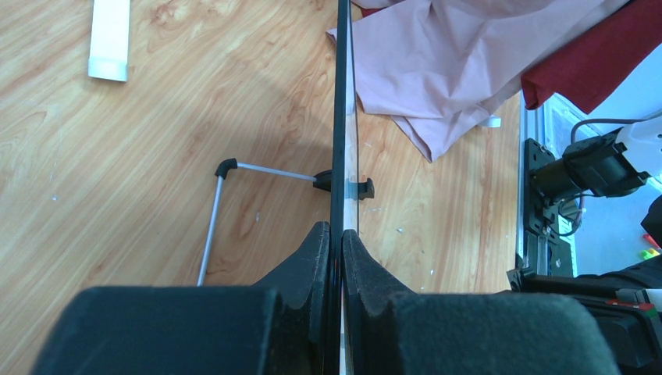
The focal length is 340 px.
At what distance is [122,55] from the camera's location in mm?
316

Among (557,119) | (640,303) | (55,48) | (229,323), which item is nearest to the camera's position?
(229,323)

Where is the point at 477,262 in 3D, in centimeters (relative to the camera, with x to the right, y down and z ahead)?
(18.6, 9.5, 44.5)

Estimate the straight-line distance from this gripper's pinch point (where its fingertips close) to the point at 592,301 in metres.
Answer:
0.16

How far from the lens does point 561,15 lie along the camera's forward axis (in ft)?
1.19

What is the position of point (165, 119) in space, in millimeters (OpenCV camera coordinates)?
(-169, -71, 330)

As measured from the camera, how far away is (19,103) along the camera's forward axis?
27.8 centimetres

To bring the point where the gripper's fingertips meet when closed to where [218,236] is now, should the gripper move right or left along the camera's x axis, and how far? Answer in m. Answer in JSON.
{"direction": "left", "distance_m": 0.108}

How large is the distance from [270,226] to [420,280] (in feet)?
0.61

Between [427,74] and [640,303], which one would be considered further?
[427,74]

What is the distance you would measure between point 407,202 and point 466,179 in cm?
12.9

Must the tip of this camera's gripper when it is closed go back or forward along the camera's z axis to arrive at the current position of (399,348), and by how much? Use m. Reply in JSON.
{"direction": "back", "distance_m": 0.118}

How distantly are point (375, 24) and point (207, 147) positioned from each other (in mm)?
324

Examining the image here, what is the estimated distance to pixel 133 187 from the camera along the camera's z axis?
0.961 feet

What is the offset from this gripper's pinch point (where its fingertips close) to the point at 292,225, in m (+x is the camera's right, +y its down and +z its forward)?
(-0.045, 0.017, 0.198)

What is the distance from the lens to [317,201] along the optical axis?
1.219 feet

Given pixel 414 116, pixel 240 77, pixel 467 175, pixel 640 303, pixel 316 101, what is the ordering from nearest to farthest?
pixel 640 303 < pixel 240 77 < pixel 316 101 < pixel 414 116 < pixel 467 175

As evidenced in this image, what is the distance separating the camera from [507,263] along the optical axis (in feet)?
1.54

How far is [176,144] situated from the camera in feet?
1.07

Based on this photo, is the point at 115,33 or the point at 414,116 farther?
the point at 414,116

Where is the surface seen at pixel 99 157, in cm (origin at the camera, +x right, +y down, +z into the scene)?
(-20.7, -2.9, 29.0)

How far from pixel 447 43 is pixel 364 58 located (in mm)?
123

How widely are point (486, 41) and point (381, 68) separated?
14.1 cm

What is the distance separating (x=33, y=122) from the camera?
278 mm

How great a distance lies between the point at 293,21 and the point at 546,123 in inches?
21.40

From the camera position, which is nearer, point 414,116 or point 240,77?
point 240,77

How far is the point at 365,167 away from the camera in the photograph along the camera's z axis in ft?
1.39
